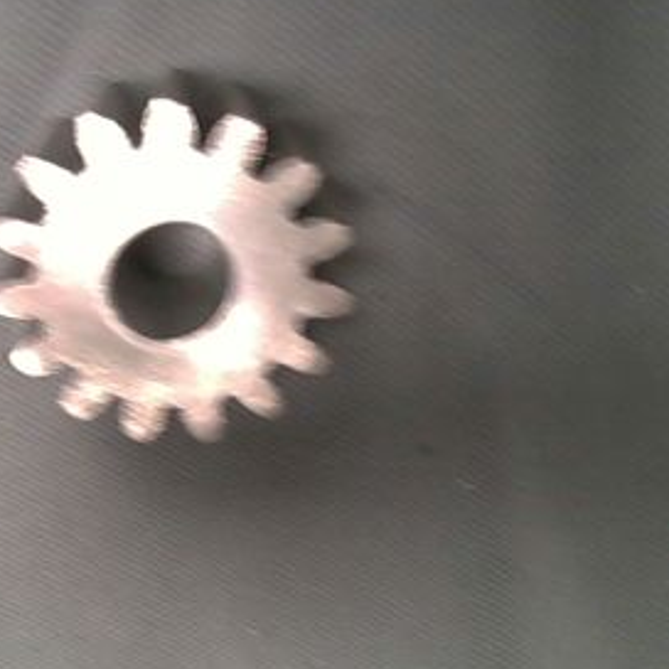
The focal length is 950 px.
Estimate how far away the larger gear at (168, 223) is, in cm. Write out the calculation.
Actual size ≈ 3.8 cm
Opposite edges: (168, 99), (168, 414)
Size in the image = 414 - 99 = 315 px
Depth = focal length * actual size / size in the image = 950 * 3.8 / 315 = 11.5 cm
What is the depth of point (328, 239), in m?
0.109
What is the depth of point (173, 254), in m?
0.122
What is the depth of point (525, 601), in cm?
16.0
